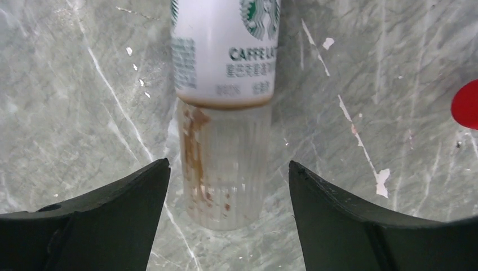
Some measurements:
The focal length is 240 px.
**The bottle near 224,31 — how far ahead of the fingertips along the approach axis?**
roughly 1.4 cm

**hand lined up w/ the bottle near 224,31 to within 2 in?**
nope

